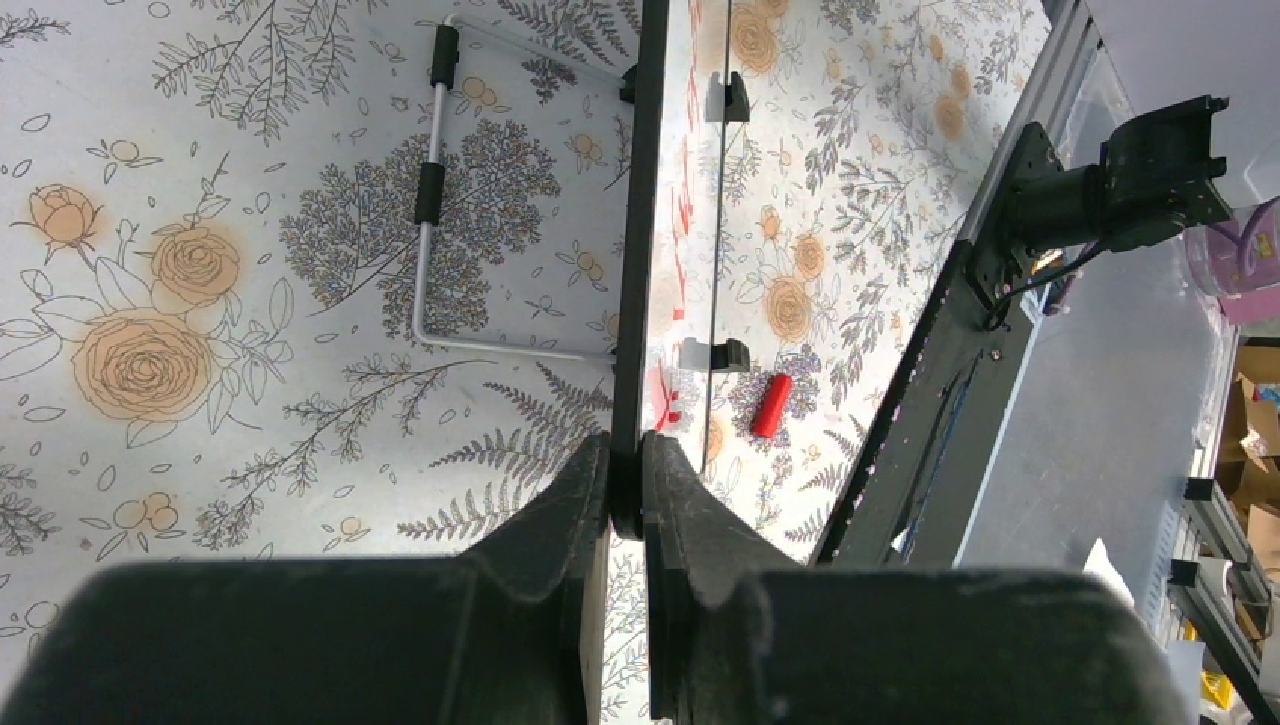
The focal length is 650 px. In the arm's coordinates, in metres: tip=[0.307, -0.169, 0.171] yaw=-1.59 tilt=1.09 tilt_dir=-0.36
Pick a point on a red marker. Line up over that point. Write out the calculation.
Red marker: pixel (779, 384)
Spot straight below the gripper: (438, 448)
Offset right in the picture ≈ 0.201 m
Offset up in the picture ≈ 0.039 m
Picture right, in the arm's axes = (cos(yaw), sin(yaw)) = (cos(-1.59), sin(-1.59)) = (-0.019, -1.000)
Picture up, in the arm's axes = (-sin(yaw), cos(yaw)) = (1.000, -0.019)
Move = offset right · picture right + offset up · picture up = 0.201 · (-0.019, -1.000) + 0.039 · (1.000, -0.019) = (0.035, -0.202) m
Goal = tip + move = (0.307, -0.169) + (0.035, -0.202) = (0.342, -0.371) m
Length of the move = √(0.035² + (-0.202)²) = 0.205 m
Lined up to begin with (within 0.02 m)? 0.205 ≥ 0.02, so no
